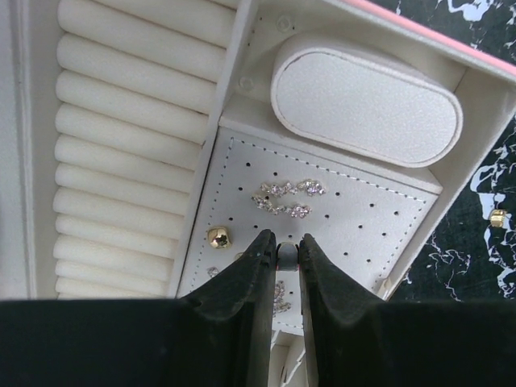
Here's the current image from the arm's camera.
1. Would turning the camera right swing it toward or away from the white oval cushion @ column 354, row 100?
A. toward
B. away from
A
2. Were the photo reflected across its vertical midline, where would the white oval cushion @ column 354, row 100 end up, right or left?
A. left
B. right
A
